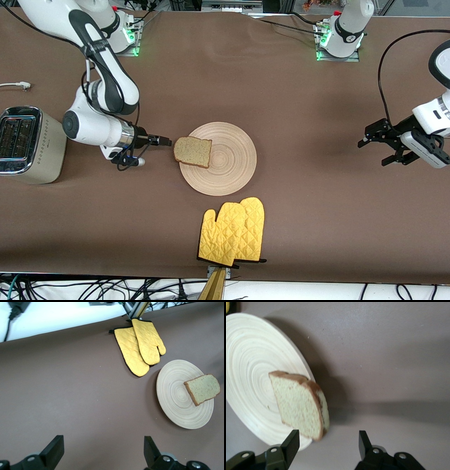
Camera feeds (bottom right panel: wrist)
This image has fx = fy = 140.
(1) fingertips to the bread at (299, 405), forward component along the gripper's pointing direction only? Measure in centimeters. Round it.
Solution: ~6 cm
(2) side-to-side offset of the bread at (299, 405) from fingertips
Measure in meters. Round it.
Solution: left: 0.05 m
